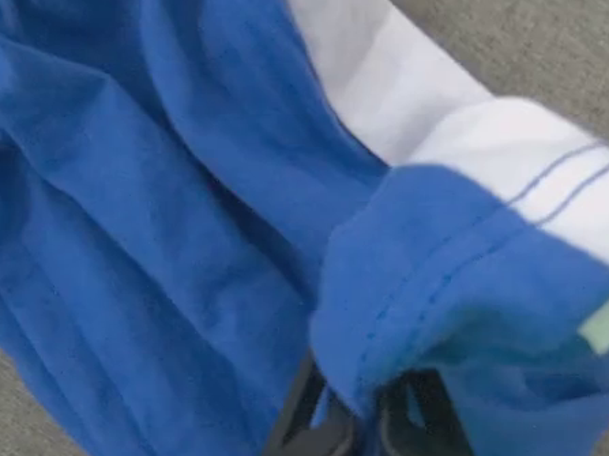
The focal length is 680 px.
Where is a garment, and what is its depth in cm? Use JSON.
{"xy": [112, 176], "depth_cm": 15.2}
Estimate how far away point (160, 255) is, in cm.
15.3
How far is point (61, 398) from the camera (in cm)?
17.3
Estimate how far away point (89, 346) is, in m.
0.168
